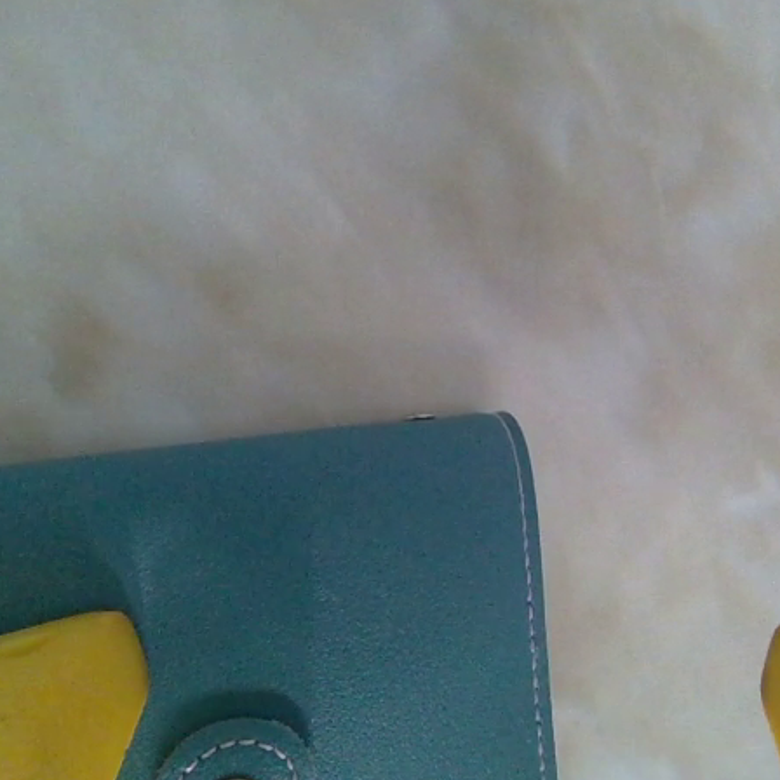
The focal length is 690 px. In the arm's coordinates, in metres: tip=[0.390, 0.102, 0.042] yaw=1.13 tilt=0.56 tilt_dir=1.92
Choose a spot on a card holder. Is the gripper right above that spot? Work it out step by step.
Card holder: pixel (333, 582)
Spot straight below the gripper: (415, 621)
Error right in the image ≈ -0.012 m
Error up in the image ≈ 0.007 m
Image right, in the arm's axes = (cos(yaw), sin(yaw)) = (cos(1.13), sin(1.13)) = (0.427, 0.904)
Image up, in the arm's axes = (-sin(yaw), cos(yaw)) = (-0.904, 0.427)
Move = error right * image right + error up * image up = -0.012 * (0.427, 0.904) + 0.007 * (-0.904, 0.427) = (-0.011, -0.008) m
Target = tip + move = (0.390, 0.102) + (-0.011, -0.008) = (0.379, 0.094) m
Length of the move = sqrt((-0.011)^2 + (-0.008)^2) = 0.014 m
Lined up (within 0.02 m)? 0.014 < 0.02, so yes
